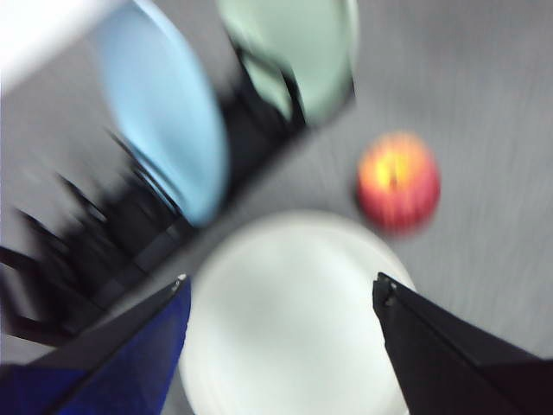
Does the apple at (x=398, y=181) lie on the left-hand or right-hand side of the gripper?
right
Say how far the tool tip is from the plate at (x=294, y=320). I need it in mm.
228mm
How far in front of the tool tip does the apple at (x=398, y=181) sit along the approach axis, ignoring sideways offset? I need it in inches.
8.8in
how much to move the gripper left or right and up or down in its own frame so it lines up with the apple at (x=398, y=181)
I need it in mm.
100mm right; 28mm down
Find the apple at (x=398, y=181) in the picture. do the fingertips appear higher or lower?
lower
